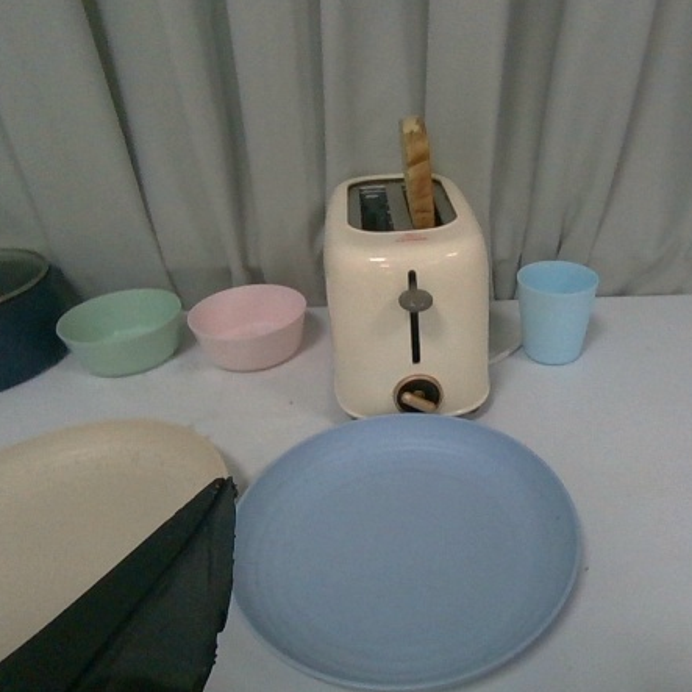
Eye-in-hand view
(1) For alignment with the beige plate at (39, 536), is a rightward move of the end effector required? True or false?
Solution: False
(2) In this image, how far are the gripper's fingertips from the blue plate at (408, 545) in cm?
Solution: Around 33.8 centimeters
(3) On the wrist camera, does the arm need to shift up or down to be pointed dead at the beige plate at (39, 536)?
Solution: Down
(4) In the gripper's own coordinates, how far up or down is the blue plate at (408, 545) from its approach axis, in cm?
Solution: 25.9 centimeters down
